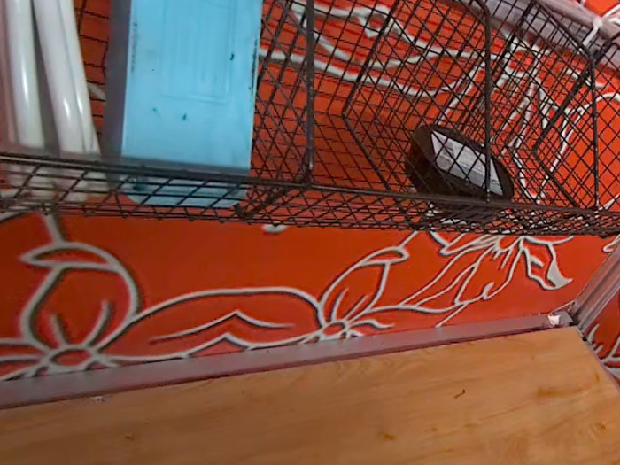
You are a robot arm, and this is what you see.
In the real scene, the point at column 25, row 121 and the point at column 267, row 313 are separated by 38.6 centimeters, point to point.
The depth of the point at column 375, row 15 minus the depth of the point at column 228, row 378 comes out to -16.2 centimeters.
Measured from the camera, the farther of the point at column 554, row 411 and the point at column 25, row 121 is the point at column 554, row 411.
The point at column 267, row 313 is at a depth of 61.4 centimeters.
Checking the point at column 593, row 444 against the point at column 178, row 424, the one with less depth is the point at column 178, row 424.
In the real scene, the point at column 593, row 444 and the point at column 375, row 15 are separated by 55.3 centimeters, point to point.
